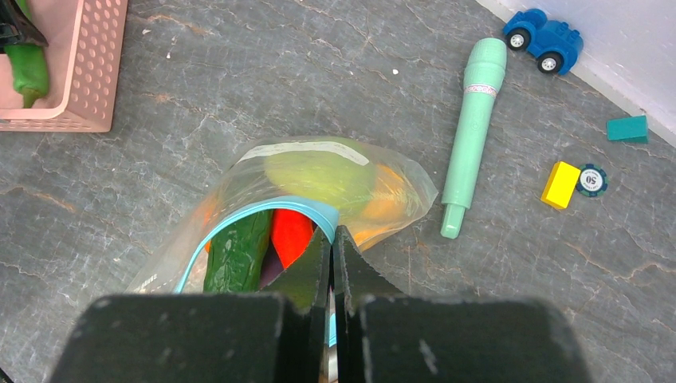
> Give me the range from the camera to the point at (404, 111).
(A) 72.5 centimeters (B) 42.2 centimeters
B
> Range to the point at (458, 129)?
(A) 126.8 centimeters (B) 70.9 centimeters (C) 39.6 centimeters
C
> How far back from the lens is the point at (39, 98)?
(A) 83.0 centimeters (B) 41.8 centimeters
B
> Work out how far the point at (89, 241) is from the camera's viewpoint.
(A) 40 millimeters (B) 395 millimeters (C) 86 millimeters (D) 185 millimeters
B
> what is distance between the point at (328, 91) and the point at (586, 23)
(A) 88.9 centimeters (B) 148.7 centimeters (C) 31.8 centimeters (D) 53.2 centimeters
C
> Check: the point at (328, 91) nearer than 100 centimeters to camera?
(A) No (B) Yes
B
